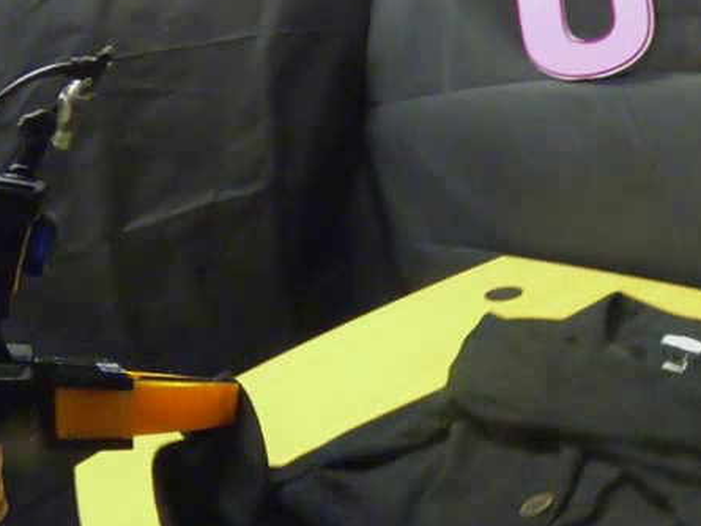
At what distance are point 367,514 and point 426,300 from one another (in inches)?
18.22

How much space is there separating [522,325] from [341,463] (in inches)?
9.06

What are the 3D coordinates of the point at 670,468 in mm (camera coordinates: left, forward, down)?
(-181, 234, 130)

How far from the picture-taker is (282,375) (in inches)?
23.83

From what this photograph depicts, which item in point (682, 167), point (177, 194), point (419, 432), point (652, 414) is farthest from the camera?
point (177, 194)

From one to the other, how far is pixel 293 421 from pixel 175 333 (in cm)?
64.7

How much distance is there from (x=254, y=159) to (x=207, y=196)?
13.1cm

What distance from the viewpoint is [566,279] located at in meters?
0.70

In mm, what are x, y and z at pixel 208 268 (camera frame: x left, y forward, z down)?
(308, 1100, -6)

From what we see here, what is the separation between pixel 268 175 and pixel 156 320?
1.341 ft

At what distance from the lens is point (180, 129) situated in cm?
101.7

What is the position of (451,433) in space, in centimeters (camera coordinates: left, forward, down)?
(-7.3, 36.4, 14.4)

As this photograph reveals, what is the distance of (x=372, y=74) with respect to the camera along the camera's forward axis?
3.993 feet

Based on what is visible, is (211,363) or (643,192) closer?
(643,192)

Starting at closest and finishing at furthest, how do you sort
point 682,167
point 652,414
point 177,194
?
point 652,414, point 682,167, point 177,194

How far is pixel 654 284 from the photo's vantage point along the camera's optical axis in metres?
0.61

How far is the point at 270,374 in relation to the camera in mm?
622

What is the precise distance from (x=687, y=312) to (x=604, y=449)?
32.8cm

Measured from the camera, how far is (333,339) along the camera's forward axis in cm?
67.3

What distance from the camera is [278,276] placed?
120.2 cm

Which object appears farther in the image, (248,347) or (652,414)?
(248,347)

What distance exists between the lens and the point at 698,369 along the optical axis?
1.016 feet
